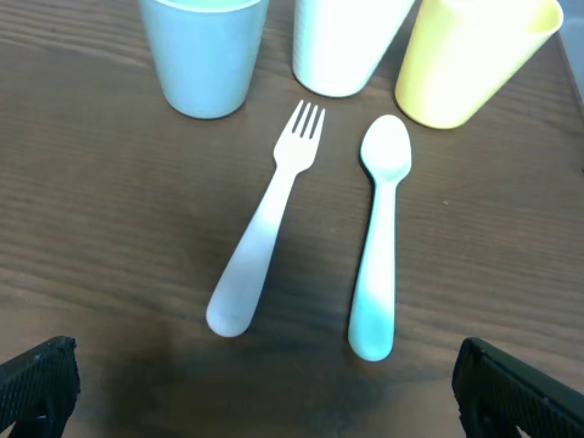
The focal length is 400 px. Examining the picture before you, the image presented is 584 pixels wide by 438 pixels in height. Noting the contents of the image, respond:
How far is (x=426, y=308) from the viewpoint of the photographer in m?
0.215

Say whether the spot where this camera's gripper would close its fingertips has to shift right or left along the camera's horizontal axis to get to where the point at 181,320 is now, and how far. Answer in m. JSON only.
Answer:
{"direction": "left", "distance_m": 0.045}

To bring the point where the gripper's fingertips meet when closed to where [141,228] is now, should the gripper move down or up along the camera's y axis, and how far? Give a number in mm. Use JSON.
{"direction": "up", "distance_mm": 29}

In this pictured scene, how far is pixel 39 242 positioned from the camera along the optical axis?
0.194 metres

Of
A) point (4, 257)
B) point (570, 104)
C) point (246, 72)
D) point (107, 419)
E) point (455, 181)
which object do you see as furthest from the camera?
point (570, 104)

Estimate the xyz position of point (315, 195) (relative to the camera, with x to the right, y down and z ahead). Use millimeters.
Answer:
(14, -14, 241)

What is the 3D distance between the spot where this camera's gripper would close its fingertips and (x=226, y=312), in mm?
98

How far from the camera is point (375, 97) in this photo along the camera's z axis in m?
0.299

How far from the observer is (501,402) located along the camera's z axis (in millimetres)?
77

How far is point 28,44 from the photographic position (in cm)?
26.9

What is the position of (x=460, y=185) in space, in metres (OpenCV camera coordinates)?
(0.109, -0.022, 0.266)

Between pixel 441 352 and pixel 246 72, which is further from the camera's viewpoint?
pixel 246 72

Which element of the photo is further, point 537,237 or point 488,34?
point 537,237

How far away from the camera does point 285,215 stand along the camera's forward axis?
0.230m

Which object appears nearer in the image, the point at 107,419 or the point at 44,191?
the point at 107,419

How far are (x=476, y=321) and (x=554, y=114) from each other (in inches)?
8.03

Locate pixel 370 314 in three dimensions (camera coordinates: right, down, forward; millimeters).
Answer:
(38, 47, 200)

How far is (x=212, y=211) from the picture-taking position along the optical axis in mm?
223

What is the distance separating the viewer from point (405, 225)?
0.791 ft

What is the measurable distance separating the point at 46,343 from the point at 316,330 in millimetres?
135

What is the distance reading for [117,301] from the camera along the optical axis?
187mm

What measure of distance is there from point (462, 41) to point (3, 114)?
27.8 cm

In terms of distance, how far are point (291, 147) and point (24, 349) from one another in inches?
7.14

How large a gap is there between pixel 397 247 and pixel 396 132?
0.271 feet

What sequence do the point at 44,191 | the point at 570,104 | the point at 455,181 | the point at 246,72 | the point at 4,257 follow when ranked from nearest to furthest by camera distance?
the point at 4,257 < the point at 44,191 < the point at 246,72 < the point at 455,181 < the point at 570,104

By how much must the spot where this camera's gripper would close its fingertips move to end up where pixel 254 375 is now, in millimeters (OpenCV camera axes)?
(-9, 38, 86)

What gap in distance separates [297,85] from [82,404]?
0.786 ft
